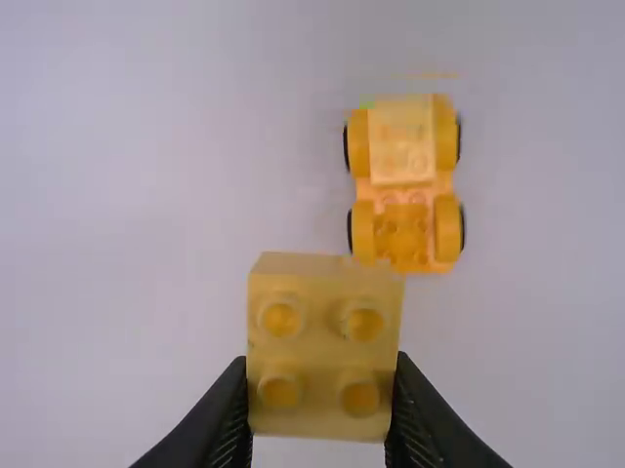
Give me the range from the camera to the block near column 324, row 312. approximately 7.7cm
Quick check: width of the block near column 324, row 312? approximately 3.1cm
